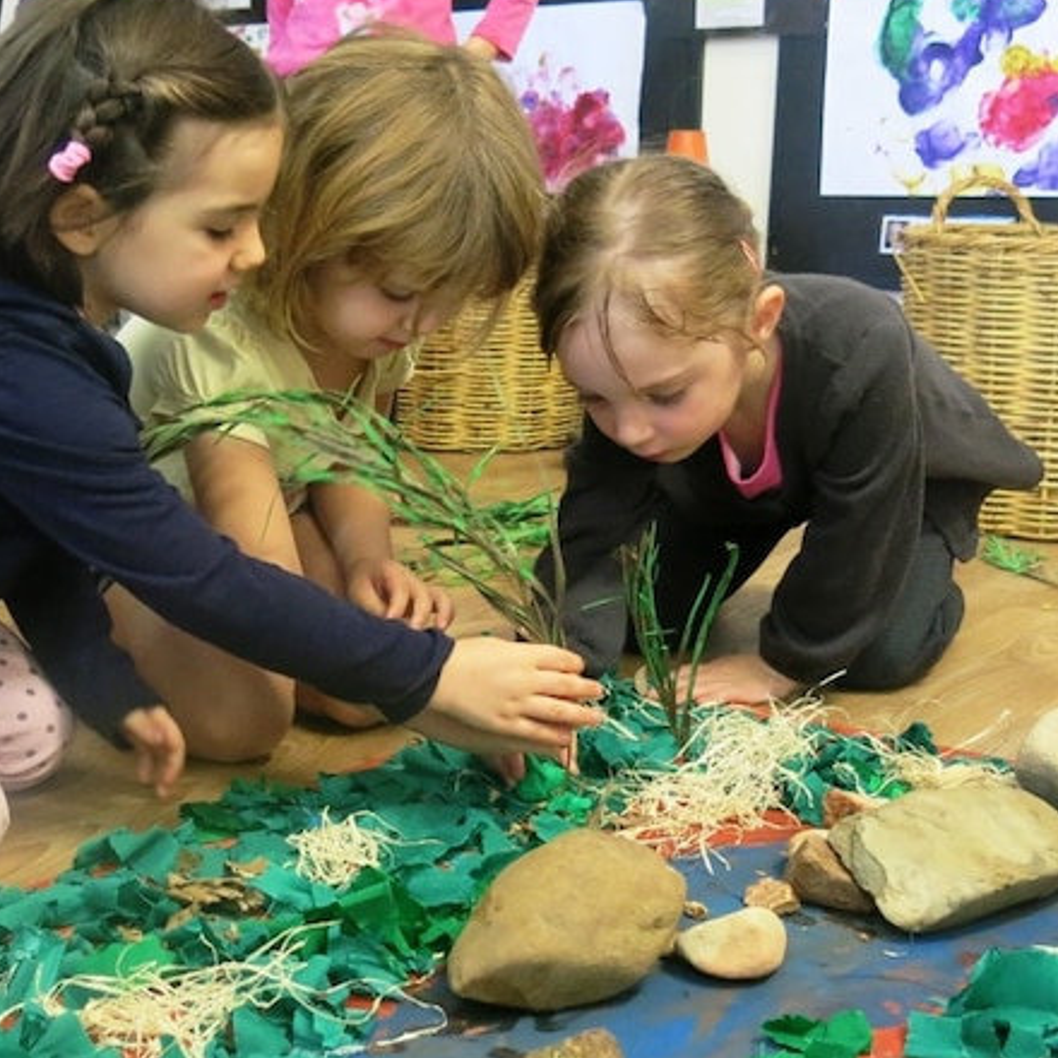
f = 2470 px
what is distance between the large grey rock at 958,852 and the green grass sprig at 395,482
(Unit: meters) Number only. 0.47
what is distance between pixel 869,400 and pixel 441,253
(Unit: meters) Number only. 0.41
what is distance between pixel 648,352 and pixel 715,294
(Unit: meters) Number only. 0.07
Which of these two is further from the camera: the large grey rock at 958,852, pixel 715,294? pixel 715,294
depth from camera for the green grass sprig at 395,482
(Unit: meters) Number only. 1.79
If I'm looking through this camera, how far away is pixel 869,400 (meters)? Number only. 2.05
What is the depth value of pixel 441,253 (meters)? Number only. 1.89
